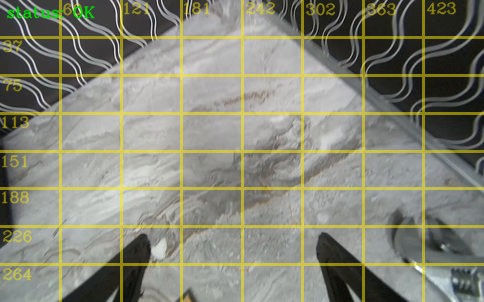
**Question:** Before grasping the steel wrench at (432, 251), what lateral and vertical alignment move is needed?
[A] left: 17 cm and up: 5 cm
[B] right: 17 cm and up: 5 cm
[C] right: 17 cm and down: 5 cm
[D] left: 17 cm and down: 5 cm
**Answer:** [C]

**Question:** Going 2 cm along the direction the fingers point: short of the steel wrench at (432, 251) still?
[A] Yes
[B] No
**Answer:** [A]

